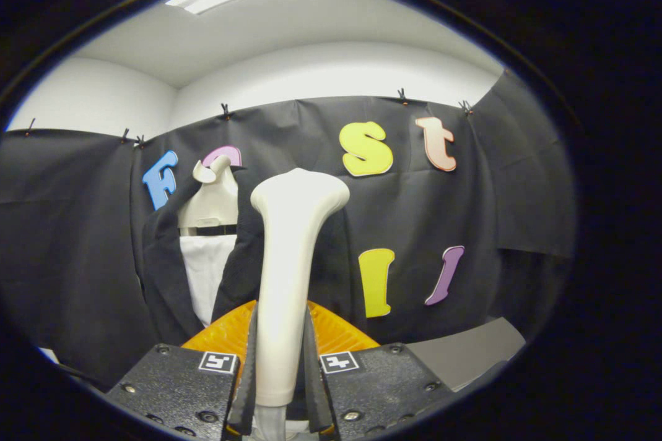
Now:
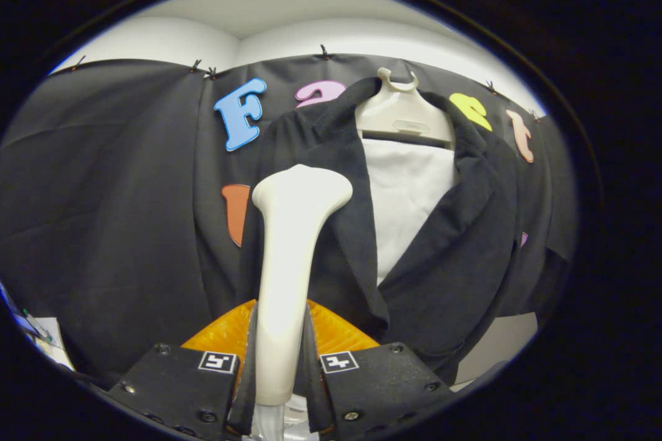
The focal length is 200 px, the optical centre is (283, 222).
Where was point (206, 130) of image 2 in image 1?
[138, 201]
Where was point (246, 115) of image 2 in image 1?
[165, 189]
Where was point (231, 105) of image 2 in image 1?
[154, 179]
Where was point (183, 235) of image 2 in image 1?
[132, 294]
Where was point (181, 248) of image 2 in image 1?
[132, 304]
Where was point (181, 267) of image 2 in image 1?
[135, 319]
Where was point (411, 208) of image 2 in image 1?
[205, 292]
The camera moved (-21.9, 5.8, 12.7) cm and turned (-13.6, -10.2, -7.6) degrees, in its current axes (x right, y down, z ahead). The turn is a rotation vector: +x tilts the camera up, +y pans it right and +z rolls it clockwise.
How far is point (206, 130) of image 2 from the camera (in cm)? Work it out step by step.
Match in image 1: (138, 201)
Lens distortion: too large to triangulate
Depth ~ 75.4 cm
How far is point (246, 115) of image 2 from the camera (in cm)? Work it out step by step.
Match in image 1: (165, 189)
Lens distortion: too large to triangulate
Depth ~ 70.0 cm
